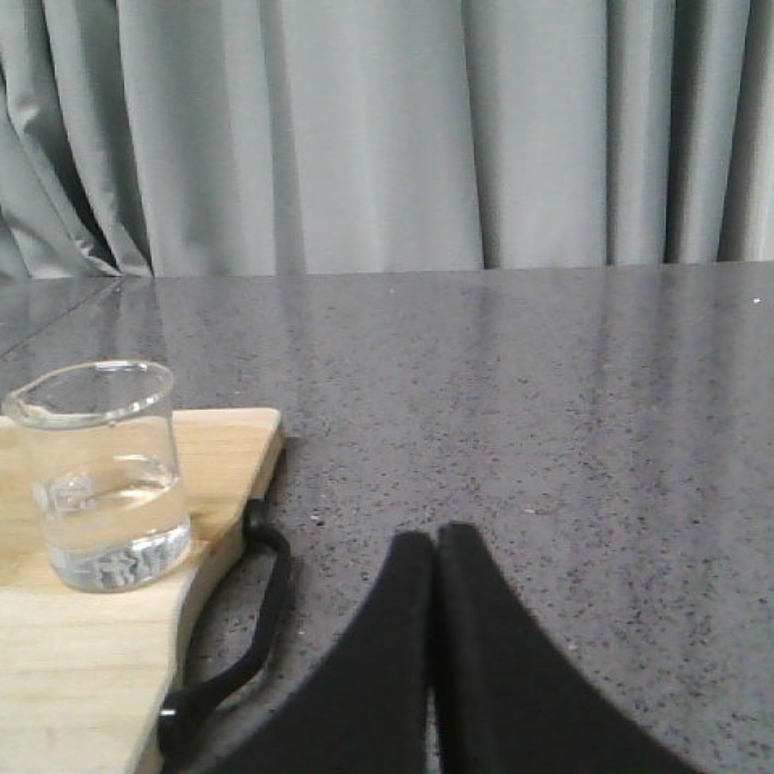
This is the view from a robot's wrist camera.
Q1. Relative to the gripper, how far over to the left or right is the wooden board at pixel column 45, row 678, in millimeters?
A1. Left by 106 millimeters

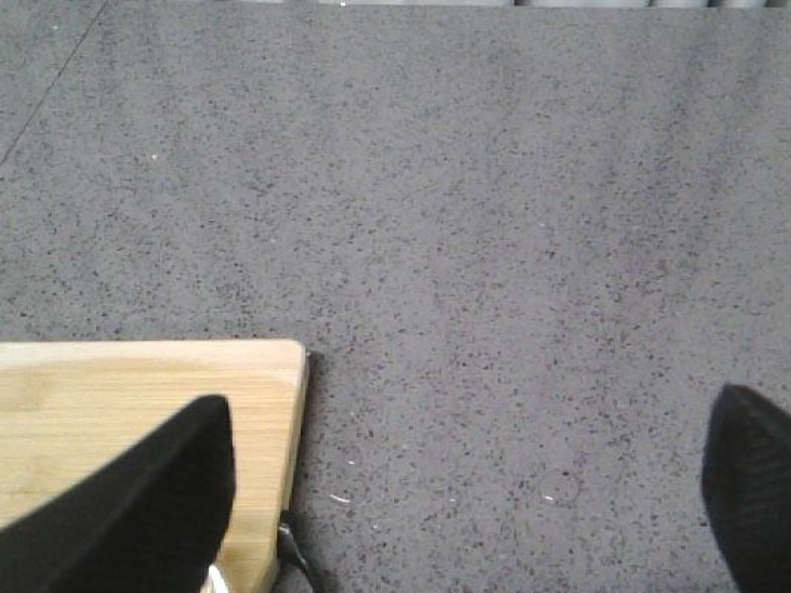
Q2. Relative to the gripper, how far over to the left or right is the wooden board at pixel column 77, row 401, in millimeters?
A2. Left by 174 millimeters

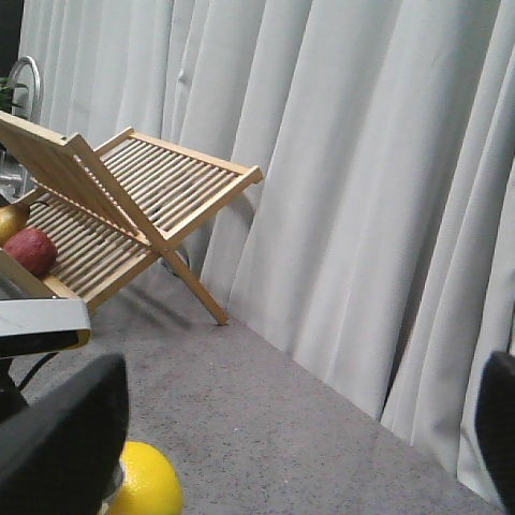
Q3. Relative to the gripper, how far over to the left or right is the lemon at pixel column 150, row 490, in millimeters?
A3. Left by 108 millimeters

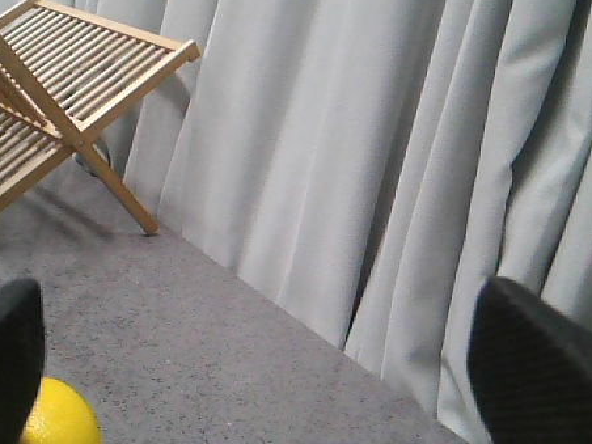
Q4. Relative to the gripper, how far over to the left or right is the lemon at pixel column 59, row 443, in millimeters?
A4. Left by 114 millimeters

